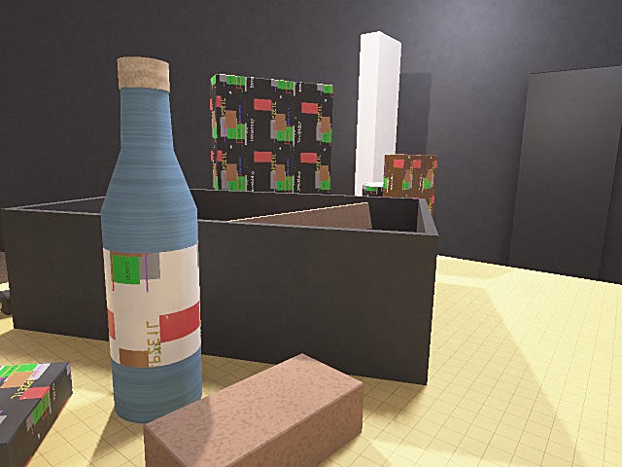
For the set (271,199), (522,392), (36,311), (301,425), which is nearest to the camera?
(301,425)

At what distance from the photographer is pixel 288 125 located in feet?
2.37

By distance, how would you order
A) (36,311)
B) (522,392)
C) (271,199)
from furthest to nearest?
1. (271,199)
2. (36,311)
3. (522,392)

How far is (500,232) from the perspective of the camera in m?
2.63

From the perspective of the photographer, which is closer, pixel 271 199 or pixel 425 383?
pixel 425 383

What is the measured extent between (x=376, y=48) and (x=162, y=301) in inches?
69.92

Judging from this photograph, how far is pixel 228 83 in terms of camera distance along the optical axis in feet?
2.20

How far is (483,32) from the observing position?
97.41 inches

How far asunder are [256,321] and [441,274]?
38.3 cm

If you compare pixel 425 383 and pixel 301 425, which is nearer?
pixel 301 425

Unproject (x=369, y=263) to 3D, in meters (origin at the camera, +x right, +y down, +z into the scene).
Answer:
(0.045, 0.023, 0.321)

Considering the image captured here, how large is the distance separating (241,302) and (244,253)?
0.04 meters

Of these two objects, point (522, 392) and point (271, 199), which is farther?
point (271, 199)

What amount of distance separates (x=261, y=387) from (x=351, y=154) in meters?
2.67

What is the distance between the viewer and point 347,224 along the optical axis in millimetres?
430

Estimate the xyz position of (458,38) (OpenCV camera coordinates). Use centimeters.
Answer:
(89.3, -118.1, 251.9)

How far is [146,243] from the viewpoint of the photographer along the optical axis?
9.95 inches

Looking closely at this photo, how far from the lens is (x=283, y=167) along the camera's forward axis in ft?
2.40

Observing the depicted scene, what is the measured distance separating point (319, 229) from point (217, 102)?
42.9 centimetres

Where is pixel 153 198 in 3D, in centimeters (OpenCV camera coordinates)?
(-9.6, -2.1, 25.3)

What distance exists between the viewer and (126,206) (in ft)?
0.82

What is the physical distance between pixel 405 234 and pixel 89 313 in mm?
300

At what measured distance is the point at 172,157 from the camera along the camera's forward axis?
268 mm
